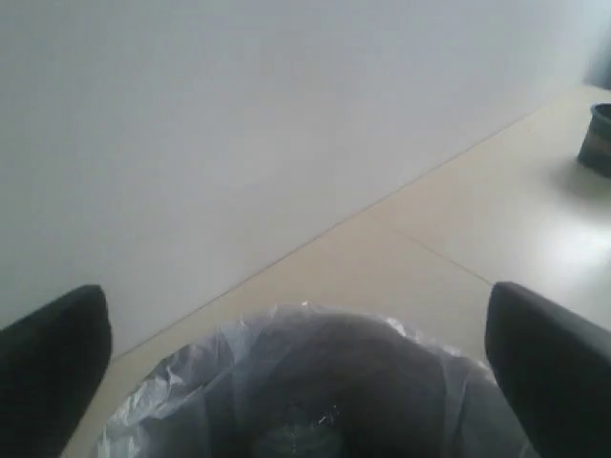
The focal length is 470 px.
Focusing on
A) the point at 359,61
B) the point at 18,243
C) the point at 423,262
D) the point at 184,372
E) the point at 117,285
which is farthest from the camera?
the point at 423,262

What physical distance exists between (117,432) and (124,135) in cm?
24.6

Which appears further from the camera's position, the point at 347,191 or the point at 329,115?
the point at 347,191

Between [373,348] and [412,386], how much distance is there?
36mm

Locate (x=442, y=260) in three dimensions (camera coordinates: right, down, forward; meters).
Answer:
(0.223, 0.084, 0.756)

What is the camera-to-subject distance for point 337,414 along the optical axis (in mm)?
372

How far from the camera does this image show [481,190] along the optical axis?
3.101 ft

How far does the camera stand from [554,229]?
852 millimetres

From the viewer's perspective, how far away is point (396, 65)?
0.678 meters

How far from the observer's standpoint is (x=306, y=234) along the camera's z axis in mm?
736

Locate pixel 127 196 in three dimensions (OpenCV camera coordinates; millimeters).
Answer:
(-167, -11, 447)

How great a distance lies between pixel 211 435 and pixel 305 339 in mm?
90

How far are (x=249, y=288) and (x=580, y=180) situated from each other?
29.92 inches

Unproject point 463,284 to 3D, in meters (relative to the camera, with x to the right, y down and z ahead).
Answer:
(0.242, 0.117, 0.714)

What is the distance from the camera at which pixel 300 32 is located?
50.6cm

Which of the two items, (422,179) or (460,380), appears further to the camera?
(422,179)

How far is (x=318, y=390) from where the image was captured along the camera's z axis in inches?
14.34

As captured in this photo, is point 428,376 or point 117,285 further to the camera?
point 117,285

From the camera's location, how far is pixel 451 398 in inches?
12.29

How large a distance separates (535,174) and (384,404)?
81.9 cm

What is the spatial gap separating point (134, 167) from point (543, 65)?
3.365 ft

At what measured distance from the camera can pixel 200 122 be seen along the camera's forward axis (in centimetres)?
46.8

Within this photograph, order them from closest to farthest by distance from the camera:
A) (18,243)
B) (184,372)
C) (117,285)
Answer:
(184,372) → (18,243) → (117,285)
